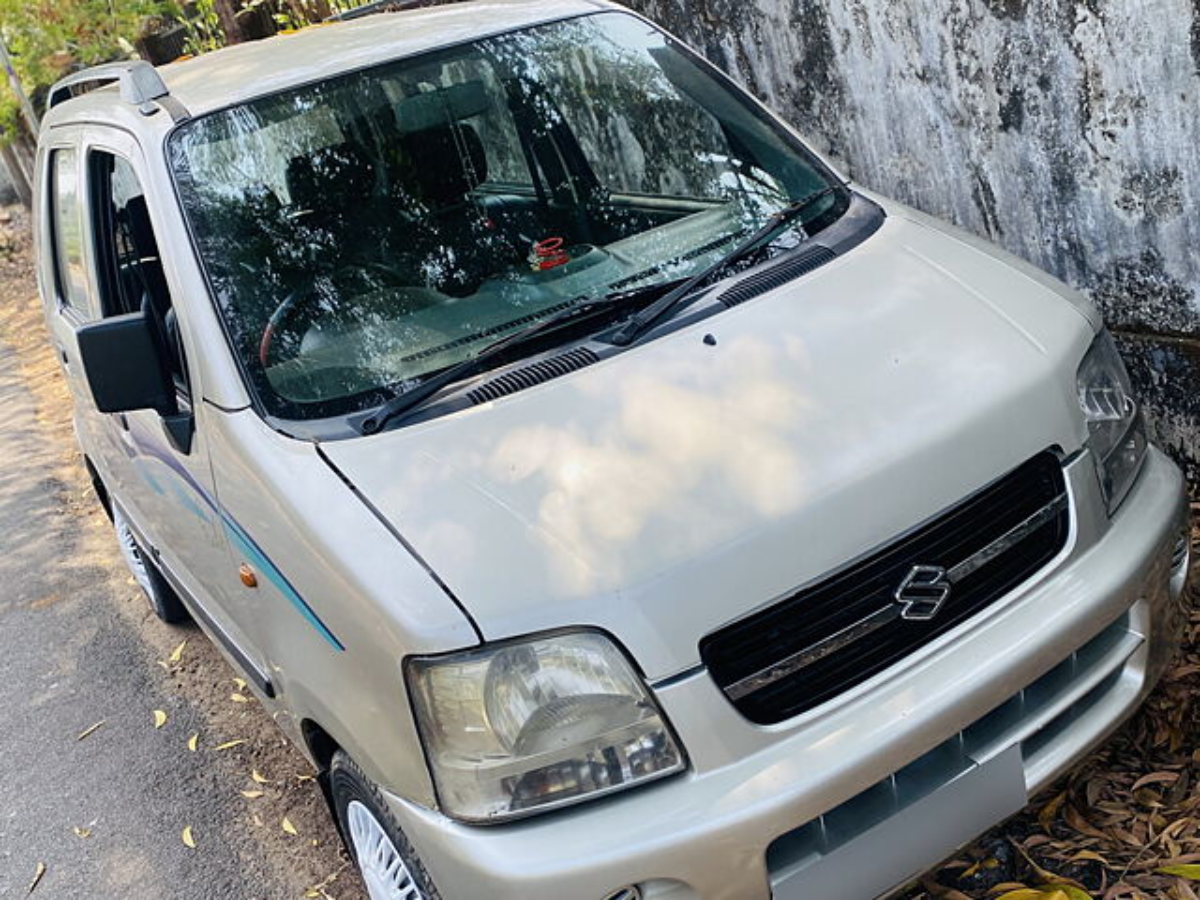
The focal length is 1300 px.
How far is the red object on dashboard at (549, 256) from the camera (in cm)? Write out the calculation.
Edge pixels: (530, 261), (567, 249)
Actual size ≈ 9.7 cm
Apparent size = √((567 − 530)² + (261 − 249)²) = 39 px
Depth = focal length × actual size ÷ apparent size = 1300 × 9.7 ÷ 39 = 323.3 cm
